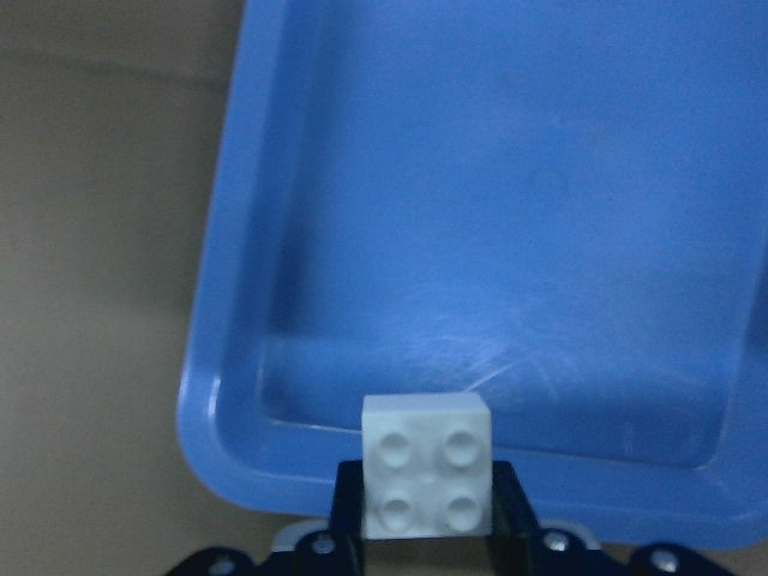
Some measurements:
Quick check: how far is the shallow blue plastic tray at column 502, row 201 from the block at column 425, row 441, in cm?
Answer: 13.5 centimetres
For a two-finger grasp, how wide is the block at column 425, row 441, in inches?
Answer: About 1.2 inches across.
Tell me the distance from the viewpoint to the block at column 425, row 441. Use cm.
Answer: 13.6 centimetres or so.
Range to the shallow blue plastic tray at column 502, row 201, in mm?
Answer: Close to 241 millimetres.
